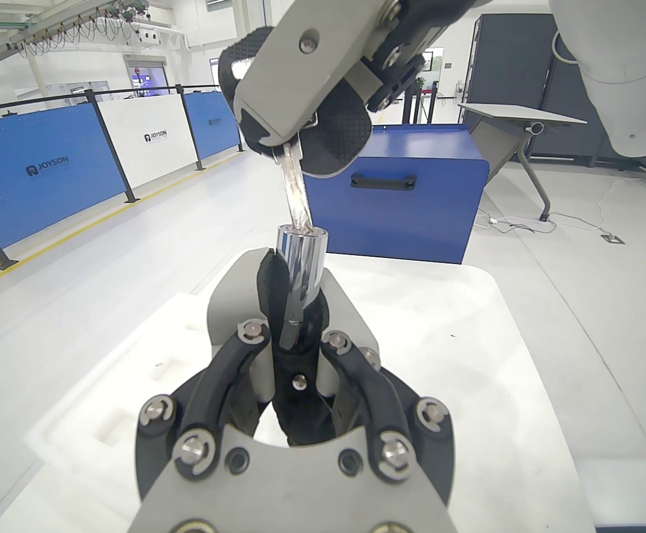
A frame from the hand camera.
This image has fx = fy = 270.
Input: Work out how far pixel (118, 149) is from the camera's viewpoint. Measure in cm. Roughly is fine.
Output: 295cm.
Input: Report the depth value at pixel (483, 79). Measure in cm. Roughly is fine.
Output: 373cm, roughly.
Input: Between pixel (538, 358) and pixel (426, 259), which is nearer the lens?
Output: Pixel (426, 259) is the nearer one.
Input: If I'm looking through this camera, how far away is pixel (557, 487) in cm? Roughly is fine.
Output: I'd estimate 26cm.
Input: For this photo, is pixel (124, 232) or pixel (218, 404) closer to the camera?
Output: Pixel (218, 404).
